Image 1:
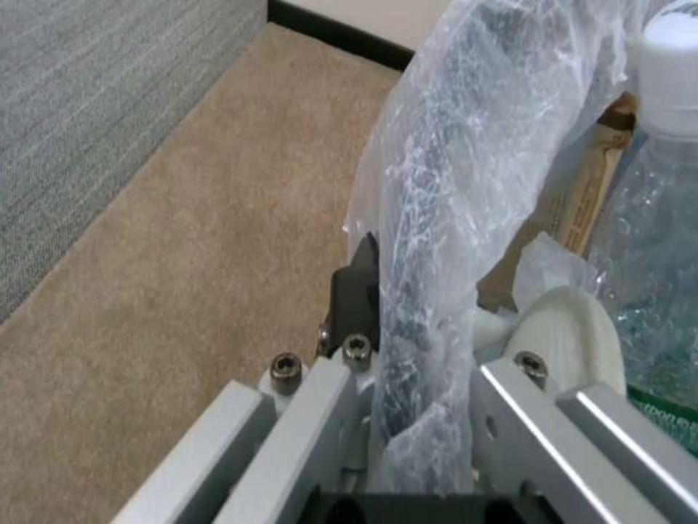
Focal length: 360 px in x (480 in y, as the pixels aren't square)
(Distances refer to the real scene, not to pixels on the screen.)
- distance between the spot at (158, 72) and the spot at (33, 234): 0.365 m
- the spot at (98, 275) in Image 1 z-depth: 0.491 m
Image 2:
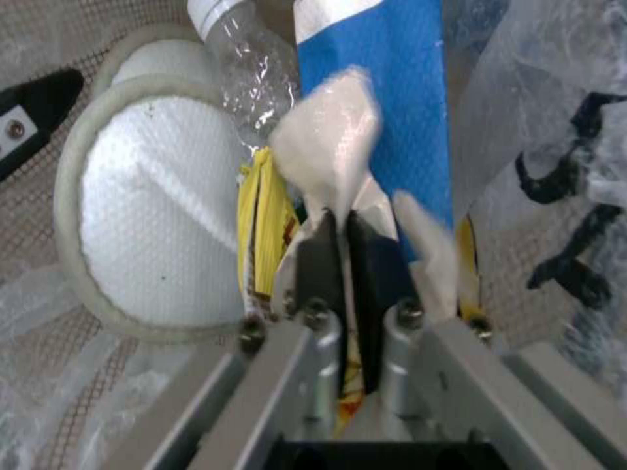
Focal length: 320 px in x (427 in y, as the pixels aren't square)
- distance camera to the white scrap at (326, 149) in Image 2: 0.134 m
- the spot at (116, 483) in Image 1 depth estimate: 0.373 m
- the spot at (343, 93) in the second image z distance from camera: 0.138 m
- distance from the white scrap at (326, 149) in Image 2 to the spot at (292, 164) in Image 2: 0.018 m
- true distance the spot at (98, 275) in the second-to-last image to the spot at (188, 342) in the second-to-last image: 0.155 m
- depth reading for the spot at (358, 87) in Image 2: 0.138 m
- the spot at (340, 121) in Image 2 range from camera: 0.136 m
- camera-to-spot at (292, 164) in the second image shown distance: 0.143 m
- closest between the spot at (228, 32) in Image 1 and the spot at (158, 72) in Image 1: The spot at (158, 72) in Image 1
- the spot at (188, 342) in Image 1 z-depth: 0.464 m
